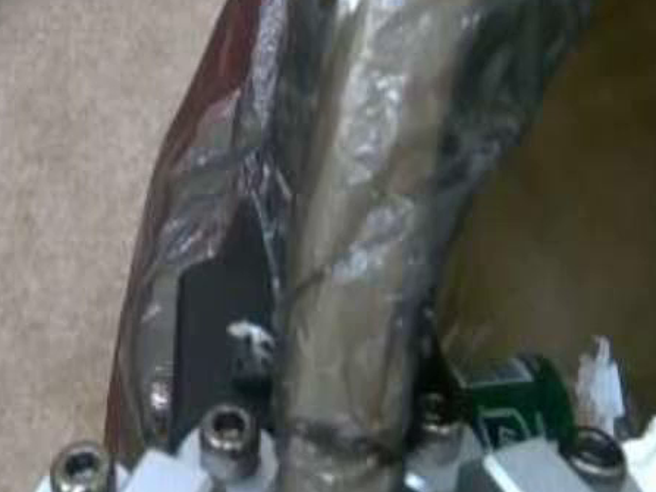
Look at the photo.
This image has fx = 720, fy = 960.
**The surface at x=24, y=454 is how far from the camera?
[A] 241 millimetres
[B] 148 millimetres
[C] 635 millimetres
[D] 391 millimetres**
D

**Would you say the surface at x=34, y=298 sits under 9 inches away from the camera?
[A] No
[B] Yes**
A

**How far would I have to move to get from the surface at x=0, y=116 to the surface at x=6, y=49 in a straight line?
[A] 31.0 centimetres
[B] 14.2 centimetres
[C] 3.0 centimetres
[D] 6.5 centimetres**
D

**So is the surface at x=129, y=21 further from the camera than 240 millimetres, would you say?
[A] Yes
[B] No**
A

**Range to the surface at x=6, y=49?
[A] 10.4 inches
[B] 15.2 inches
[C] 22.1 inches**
C

